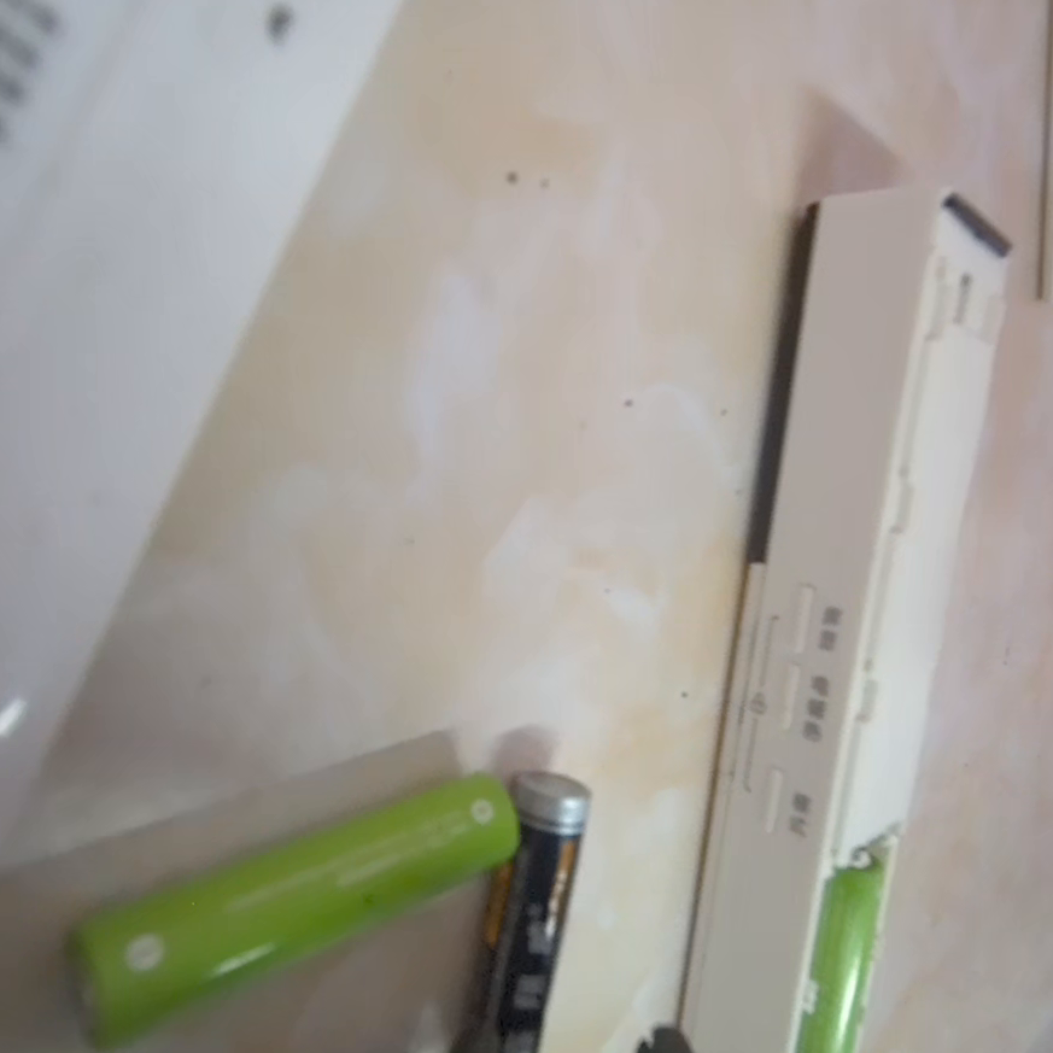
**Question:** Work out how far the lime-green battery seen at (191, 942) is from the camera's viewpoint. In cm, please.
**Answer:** Close to 6.9 cm.

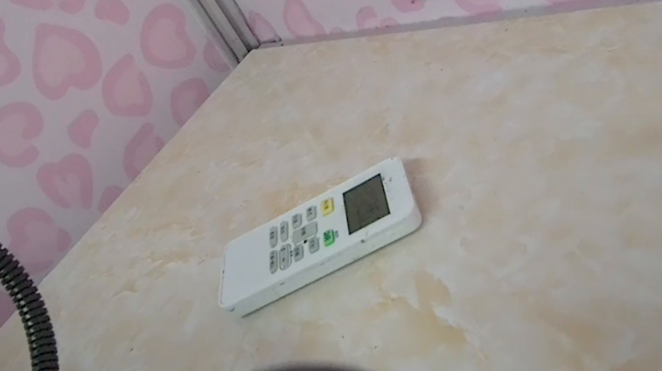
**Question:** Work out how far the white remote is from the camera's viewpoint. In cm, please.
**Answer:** Close to 34.2 cm.

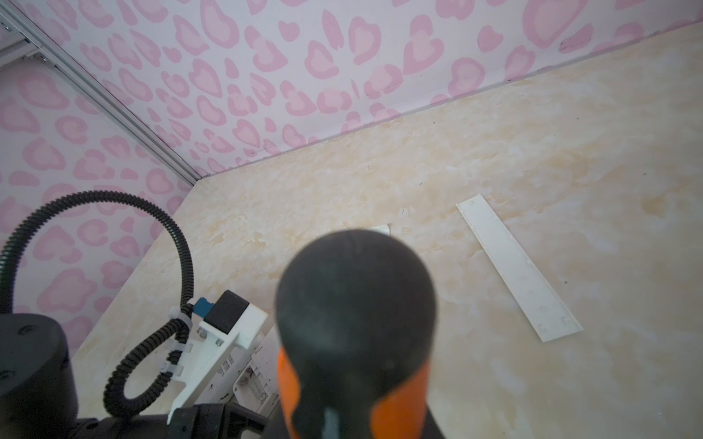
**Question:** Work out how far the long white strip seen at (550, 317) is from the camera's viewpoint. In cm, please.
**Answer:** Close to 19.8 cm.

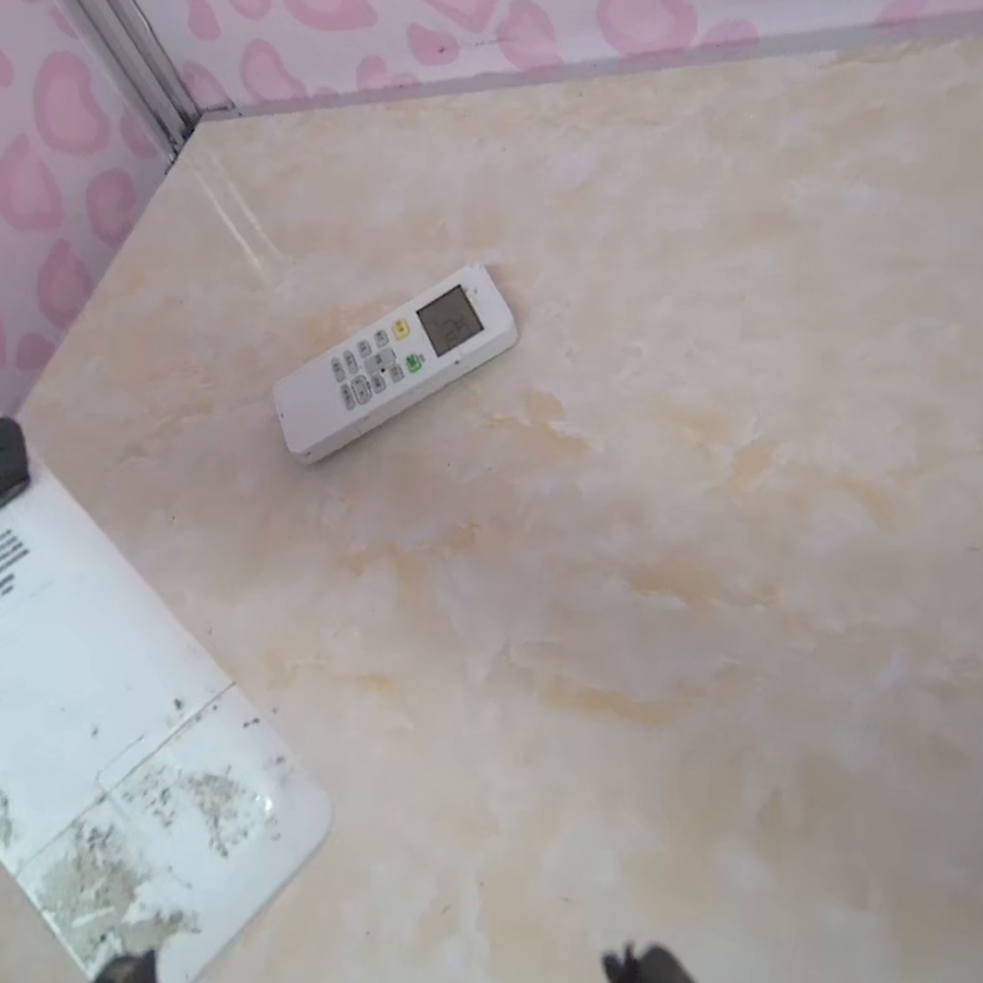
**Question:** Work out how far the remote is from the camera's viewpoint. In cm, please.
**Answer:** Close to 43.0 cm.

